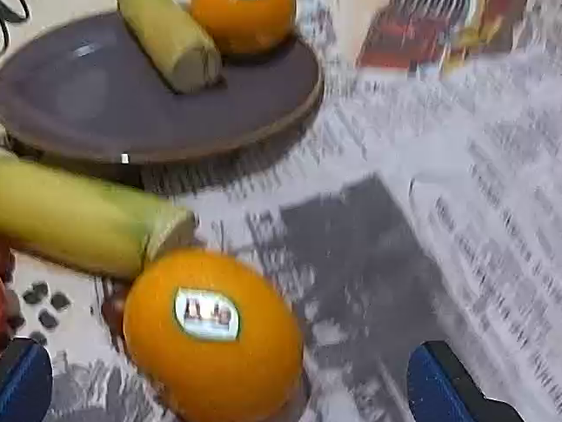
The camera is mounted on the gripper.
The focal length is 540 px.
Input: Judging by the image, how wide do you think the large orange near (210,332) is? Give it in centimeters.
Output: 4.6 centimeters.
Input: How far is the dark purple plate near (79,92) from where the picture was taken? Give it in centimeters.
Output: 31.0 centimeters.
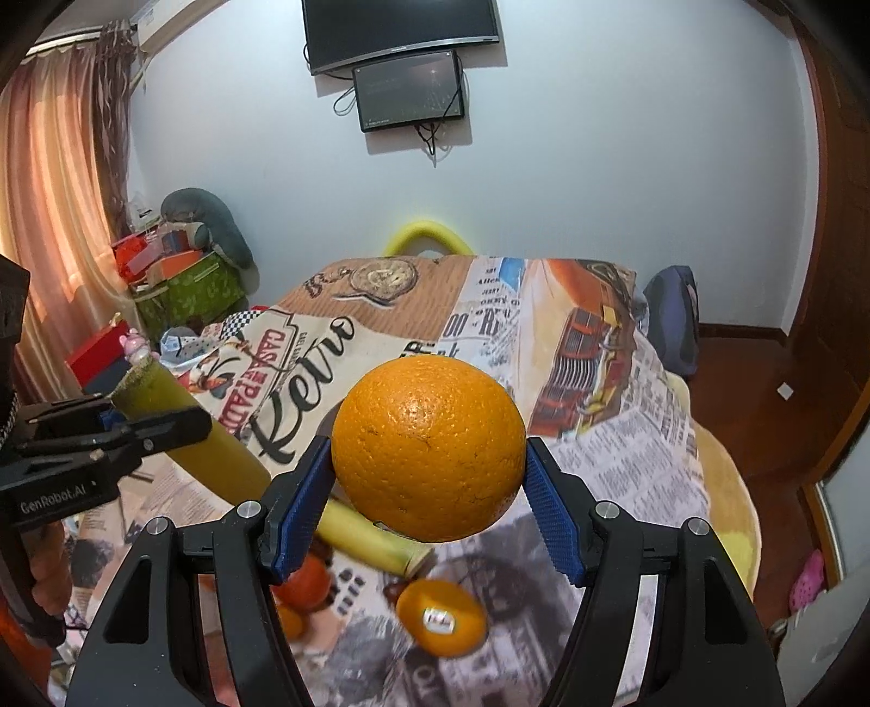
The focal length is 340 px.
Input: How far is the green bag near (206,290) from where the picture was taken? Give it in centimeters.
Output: 131.2 centimeters.
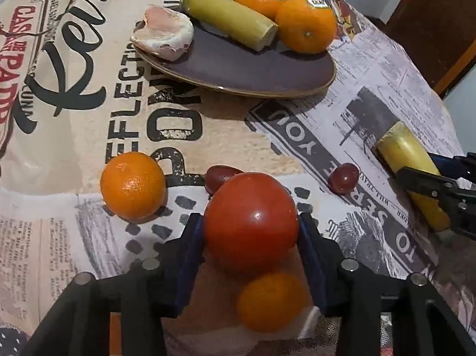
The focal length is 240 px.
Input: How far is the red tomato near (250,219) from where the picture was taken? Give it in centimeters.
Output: 9.7 centimeters.
